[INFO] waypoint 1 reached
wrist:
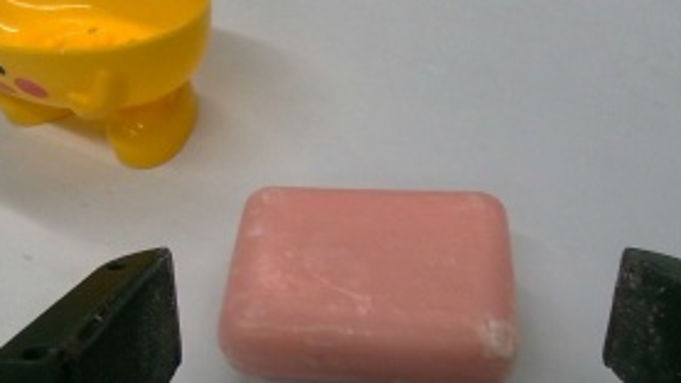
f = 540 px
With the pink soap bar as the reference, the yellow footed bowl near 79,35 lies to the left in the picture.
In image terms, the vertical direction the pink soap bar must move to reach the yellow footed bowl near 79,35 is up.
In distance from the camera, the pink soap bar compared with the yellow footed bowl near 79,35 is closer.
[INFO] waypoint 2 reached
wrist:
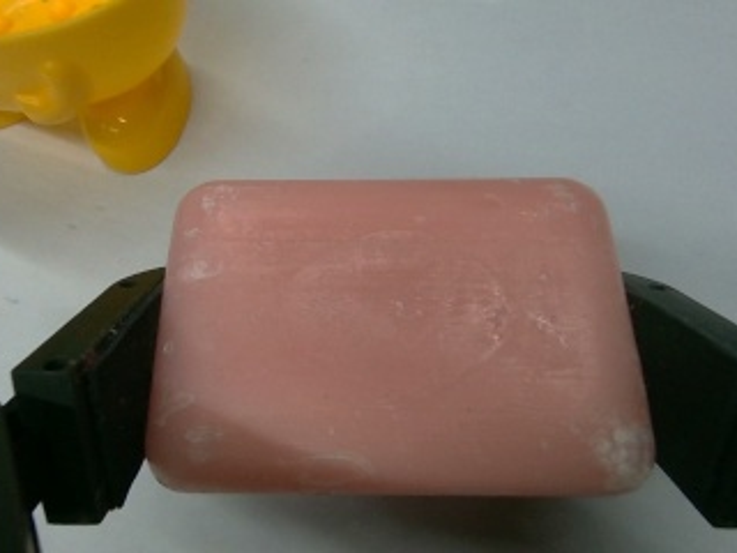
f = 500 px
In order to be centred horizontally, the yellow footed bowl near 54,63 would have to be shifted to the right.
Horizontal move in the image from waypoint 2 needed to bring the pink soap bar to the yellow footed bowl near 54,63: left.
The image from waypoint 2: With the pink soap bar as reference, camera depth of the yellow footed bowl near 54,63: farther.
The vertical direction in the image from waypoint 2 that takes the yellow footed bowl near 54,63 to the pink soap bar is down.
